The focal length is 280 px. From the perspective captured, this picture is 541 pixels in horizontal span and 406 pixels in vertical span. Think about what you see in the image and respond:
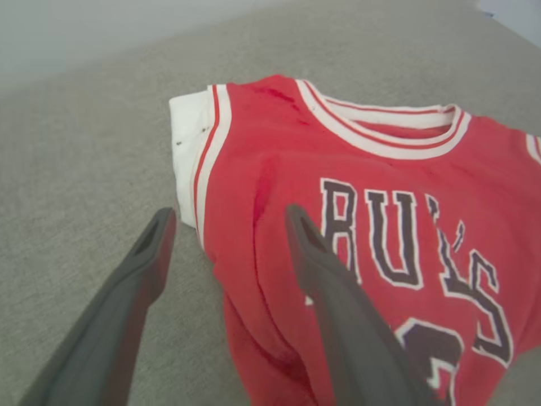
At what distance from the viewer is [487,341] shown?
0.170m

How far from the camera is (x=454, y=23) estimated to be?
1.270 feet

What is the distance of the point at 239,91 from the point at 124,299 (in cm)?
20.0

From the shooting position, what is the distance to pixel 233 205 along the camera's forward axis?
148mm

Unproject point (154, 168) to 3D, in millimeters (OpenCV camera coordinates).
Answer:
(-86, -25, 197)

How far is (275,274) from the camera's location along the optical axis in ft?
0.411

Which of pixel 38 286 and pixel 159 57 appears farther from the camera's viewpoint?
pixel 159 57

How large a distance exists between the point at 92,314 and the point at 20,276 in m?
0.143

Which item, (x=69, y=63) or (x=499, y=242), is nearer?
(x=499, y=242)

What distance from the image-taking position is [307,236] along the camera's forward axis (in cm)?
9.2

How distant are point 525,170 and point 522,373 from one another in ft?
0.538

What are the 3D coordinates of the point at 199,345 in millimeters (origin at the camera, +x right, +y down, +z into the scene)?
(-39, 79, 151)

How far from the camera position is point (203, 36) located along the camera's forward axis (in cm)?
29.3

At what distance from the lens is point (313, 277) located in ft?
0.264

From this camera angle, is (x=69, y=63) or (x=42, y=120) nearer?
(x=42, y=120)

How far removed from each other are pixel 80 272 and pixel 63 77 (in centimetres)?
20.0

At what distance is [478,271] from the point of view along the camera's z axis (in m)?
0.198
